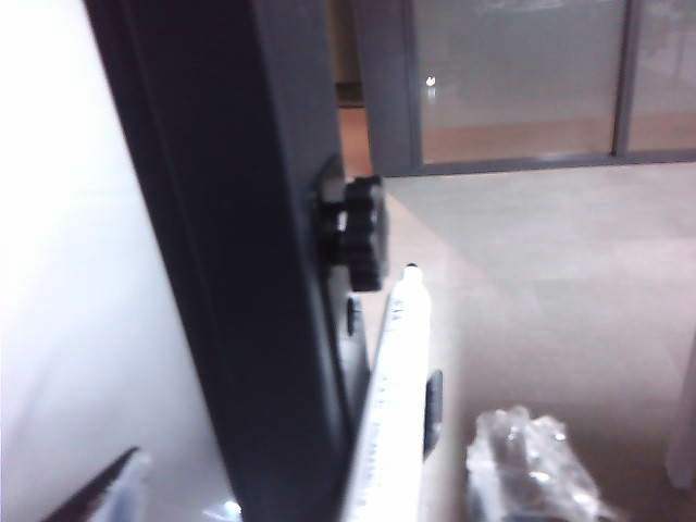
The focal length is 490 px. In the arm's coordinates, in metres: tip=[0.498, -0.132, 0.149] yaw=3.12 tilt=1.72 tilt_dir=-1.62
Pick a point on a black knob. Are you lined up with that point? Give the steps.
Black knob: at (355, 231)
Going straight down, the gripper lands at: (308, 451)
Offset right in the picture ≈ 0.013 m
Offset up in the picture ≈ 0.012 m
Picture right, in the arm's axes = (cos(yaw), sin(yaw)) = (cos(3.12), sin(3.12)) = (-1.000, 0.022)
Picture up, in the arm's axes = (-sin(yaw), cos(yaw)) = (-0.022, -1.000)
Move = offset right × picture right + offset up × picture up = 0.013 × (-1.000, 0.022) + 0.012 × (-0.022, -1.000) = (-0.013, -0.012) m
New position = tip + move = (0.498, -0.132) + (-0.013, -0.012) = (0.485, -0.144) m
Distance to move = √((-0.013)² + (-0.012)²) = 0.018 m
Lined up (within 0.02 m)? 0.018 < 0.02, so yes
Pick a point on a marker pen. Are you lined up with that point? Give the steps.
Marker pen: at (394, 392)
Going straight down, the gripper lands at: (308, 451)
Offset right in the picture ≈ 0.017 m
Offset up in the picture ≈ 0.023 m
Picture right, in the arm's axes = (cos(yaw), sin(yaw)) = (cos(3.12), sin(3.12)) = (-1.000, 0.022)
Picture up, in the arm's axes = (-sin(yaw), cos(yaw)) = (-0.022, -1.000)
Move = offset right × picture right + offset up × picture up = 0.017 × (-1.000, 0.022) + 0.023 × (-0.022, -1.000) = (-0.018, -0.023) m
New position = tip + move = (0.498, -0.132) + (-0.018, -0.023) = (0.480, -0.155) m
Distance to move = √((-0.018)² + (-0.023)²) = 0.029 m
Lined up (within 0.02 m)? 0.029 ≥ 0.02, so no
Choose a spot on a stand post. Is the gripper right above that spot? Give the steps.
Stand post: at (251, 272)
Going straight down, the gripper lands at: (308, 451)
Offset right in the picture ≈ -0.006 m
Offset up in the picture ≈ 0.008 m
Picture right, in the arm's axes = (cos(yaw), sin(yaw)) = (cos(3.12), sin(3.12)) = (-1.000, 0.022)
Picture up, in the arm's axes = (-sin(yaw), cos(yaw)) = (-0.022, -1.000)
Move = offset right × picture right + offset up × picture up = -0.006 × (-1.000, 0.022) + 0.008 × (-0.022, -1.000) = (0.006, -0.008) m
New position = tip + move = (0.498, -0.132) + (0.006, -0.008) = (0.504, -0.140) m
Distance to move = √(0.006² + (-0.008)²) = 0.010 m
Lined up (within 0.02 m)? 0.010 < 0.02, so yes
